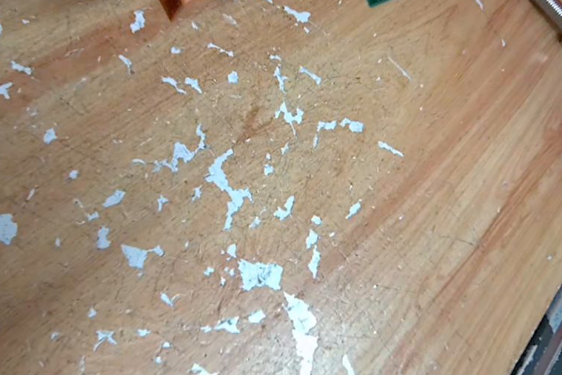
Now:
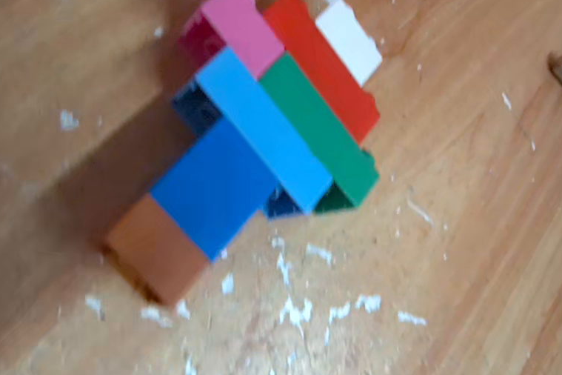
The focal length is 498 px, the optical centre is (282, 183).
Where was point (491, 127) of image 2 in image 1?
[464, 18]
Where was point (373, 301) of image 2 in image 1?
[356, 125]
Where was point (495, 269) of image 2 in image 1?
[468, 132]
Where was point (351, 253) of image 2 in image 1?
[337, 82]
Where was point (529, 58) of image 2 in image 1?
out of view
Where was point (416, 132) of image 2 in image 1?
[396, 5]
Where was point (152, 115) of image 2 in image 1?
out of view
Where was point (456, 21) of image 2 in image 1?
out of view
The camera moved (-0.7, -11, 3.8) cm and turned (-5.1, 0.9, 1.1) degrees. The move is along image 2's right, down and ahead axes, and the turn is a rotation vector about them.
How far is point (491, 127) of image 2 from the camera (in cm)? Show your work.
Match in image 1: (464, 18)
Lens distortion: small, but non-square pixels can throw off triangulation
Depth by eye ≈ 30.5 cm
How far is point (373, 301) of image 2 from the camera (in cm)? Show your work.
Match in image 1: (356, 125)
Lens distortion: small, but non-square pixels can throw off triangulation
Depth by eye ≈ 24.1 cm
